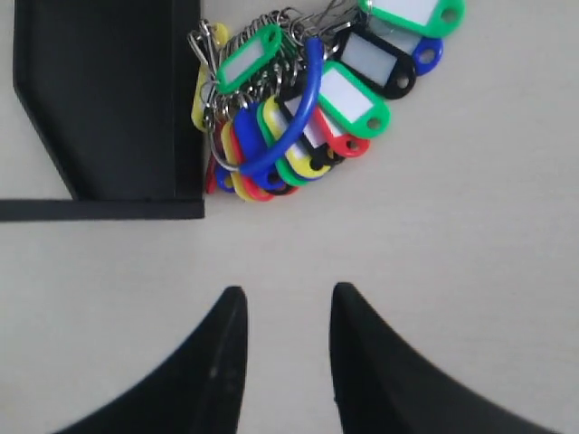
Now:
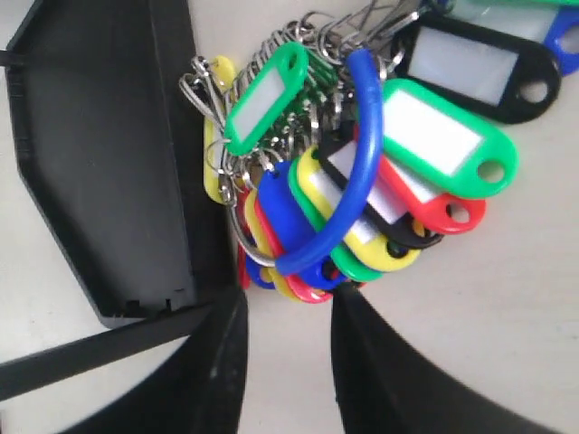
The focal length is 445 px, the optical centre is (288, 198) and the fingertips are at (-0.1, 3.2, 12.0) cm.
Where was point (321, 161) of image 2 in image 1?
[279, 104]
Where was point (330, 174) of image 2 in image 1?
[283, 113]
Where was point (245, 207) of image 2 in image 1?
[222, 132]
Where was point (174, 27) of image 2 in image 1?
out of view
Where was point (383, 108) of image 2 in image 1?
[321, 77]
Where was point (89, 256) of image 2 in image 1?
[71, 159]
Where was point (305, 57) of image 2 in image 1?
[280, 36]
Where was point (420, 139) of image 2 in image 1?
[339, 99]
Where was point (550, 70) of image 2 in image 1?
[410, 71]
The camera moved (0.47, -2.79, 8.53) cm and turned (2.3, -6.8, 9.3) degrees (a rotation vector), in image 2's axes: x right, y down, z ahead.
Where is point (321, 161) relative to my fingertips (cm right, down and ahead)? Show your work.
Same point in image 1: (279, 104)
Lens distortion: small
With the camera's turn undone = (279, 104) rotated by (-2.3, 6.8, -9.3) degrees = (318, 121)
Parallax in y = 121 − 161 = -40 px
Pixels from centre = 121 − 198 = -77 px
Depth = (focal length × move down − pixels from centre × move ahead) / parallax = (445 × (-2.79) − (-77) × 8.53) / (-40) = (-1241.55 − (-656.81)) / (-40) = -584.74 / (-40) = 14.6 cm
Right of the camera = (x − centre x) × depth / focal length = (321 − 288) × 14.6 / 445 = 1.1 cm
Down from the camera = (y − centre y) × depth / focal length = (161 − 198) × 14.6 / 445 = -1.2 cm
From the fingertips = (right, down, depth) − fingertips = (1.1, -1.2, 14.6) − (-0.1, 3.2, 12.0) = (1.2, -4.4, 2.6) cm
Is that point where the fingertips would close? no
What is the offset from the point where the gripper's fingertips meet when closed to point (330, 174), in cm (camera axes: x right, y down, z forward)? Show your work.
Same point in image 1: (283, 113)
Lens distortion: small
With the camera's turn undone = (283, 113) rotated by (-2.3, 6.8, -9.3) degrees = (323, 129)
Parallax in y = 129 − 174 = -45 px
Pixels from centre = 129 − 198 = -69 px
Depth = (focal length × move down − pixels from centre × move ahead) / parallax = (445 × (-2.79) − (-69) × 8.53) / (-45) = (-1241.55 − (-588.57)) / (-45) = -652.98 / (-45) = 14.5 cm
Right of the camera = (x − centre x) × depth / focal length = (330 − 288) × 14.5 / 445 = 1.4 cm
Down from the camera = (y − centre y) × depth / focal length = (174 − 198) × 14.5 / 445 = -0.8 cm
From the fingertips = (right, down, depth) − fingertips = (1.4, -0.8, 14.5) − (-0.1, 3.2, 12.0) = (1.5, -4.0, 2.5) cm
Is that point where the fingertips would close? no
